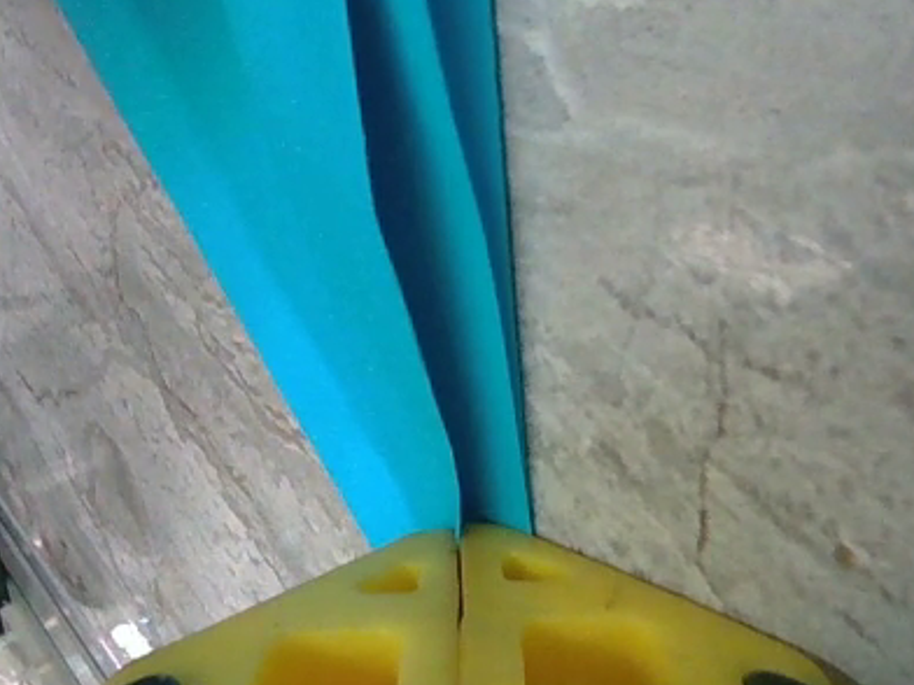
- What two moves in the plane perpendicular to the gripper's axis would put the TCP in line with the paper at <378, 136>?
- left: 0.8 centimetres / up: 4.5 centimetres
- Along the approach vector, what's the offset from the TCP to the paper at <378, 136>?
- approximately 0.8 centimetres
